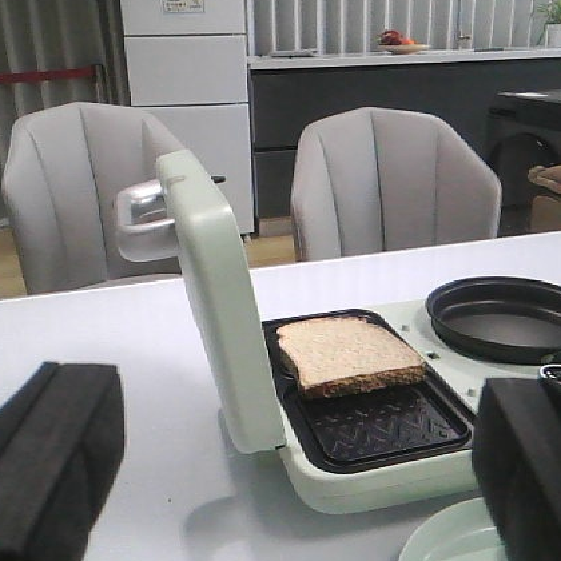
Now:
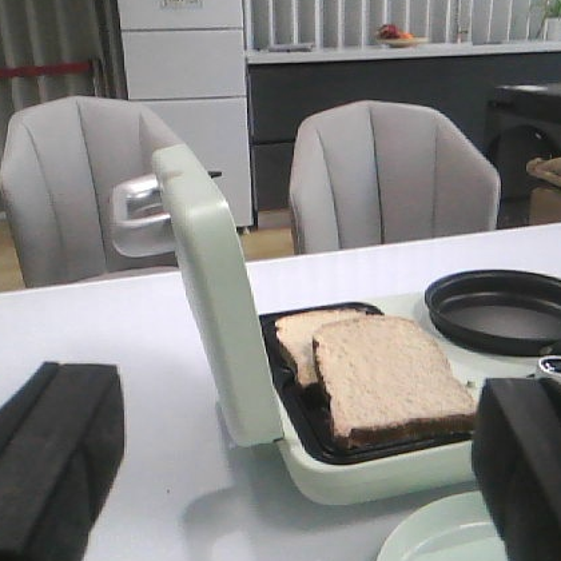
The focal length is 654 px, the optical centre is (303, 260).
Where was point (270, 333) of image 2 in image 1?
[272, 340]
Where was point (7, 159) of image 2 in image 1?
[10, 165]
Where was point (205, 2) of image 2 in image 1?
[207, 7]
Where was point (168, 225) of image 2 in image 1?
[172, 229]
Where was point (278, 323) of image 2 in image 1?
[280, 331]
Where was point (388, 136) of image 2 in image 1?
[389, 143]
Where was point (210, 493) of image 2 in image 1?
[211, 501]
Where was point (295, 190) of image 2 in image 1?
[297, 197]
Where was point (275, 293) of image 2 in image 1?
[277, 300]
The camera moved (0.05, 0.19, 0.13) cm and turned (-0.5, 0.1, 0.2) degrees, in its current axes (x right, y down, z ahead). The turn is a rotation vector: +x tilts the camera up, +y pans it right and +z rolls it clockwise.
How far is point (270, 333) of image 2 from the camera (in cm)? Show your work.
In image 1: (272, 340)
Lens distortion: small
Corrected for the turn = (272, 340) rotated by (0.5, -0.1, -0.2) degrees = (271, 334)
Parallax in x = 271 - 270 = 1 px, too small to triangulate
Estimated depth: about 61.8 cm
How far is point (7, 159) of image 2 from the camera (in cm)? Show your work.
In image 1: (10, 165)
Lens distortion: small
Corrected for the turn = (10, 165) rotated by (0.5, -0.1, -0.2) degrees = (8, 160)
Parallax in x = 8 - 7 = 1 px, too small to triangulate
Estimated depth: about 153.6 cm
